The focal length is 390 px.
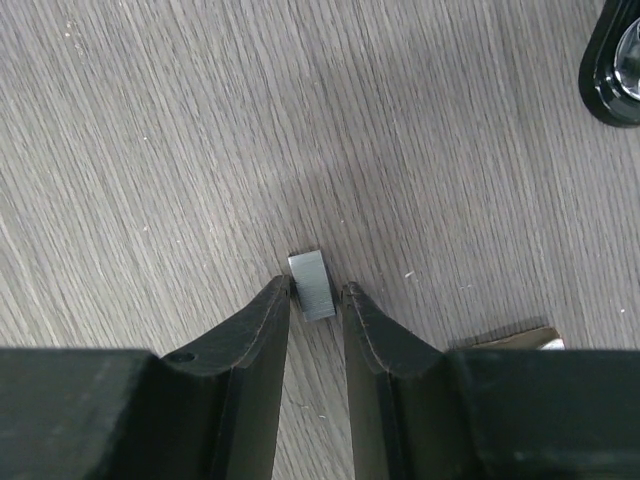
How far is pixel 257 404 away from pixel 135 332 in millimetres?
103

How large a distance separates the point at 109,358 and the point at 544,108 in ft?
0.506

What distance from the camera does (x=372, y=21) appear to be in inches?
5.30

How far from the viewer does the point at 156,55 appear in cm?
13.8

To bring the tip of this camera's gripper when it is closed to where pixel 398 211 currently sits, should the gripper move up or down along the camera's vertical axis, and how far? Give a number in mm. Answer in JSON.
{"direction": "up", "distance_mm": 28}

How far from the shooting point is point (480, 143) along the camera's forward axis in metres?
0.141

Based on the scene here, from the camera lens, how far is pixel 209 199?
14.7cm

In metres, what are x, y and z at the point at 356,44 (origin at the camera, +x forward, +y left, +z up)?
(0.136, -0.012, 0.068)

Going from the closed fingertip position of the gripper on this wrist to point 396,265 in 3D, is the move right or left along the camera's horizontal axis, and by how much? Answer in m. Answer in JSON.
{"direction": "right", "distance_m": 0.031}

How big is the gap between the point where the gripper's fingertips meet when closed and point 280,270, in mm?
14

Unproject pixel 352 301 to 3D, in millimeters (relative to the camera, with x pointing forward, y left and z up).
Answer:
(114, -9, -18)

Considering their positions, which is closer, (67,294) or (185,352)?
(185,352)

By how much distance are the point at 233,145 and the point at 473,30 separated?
3.68 inches

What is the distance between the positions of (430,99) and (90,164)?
0.419 feet

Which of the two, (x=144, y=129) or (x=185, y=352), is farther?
(x=144, y=129)

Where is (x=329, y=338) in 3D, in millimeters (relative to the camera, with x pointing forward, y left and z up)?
(156, -3, -39)

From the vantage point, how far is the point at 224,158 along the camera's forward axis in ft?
0.473

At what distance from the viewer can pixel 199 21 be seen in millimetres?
136

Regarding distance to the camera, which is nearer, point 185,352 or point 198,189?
point 185,352

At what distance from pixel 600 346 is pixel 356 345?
0.408ft

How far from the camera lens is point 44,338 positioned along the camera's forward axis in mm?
159

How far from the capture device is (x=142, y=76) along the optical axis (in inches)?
5.50

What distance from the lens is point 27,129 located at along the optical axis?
0.473 feet

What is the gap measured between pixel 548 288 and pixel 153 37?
17.3cm

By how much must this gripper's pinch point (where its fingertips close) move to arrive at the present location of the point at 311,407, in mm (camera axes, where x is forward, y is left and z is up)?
(12, 1, -52)
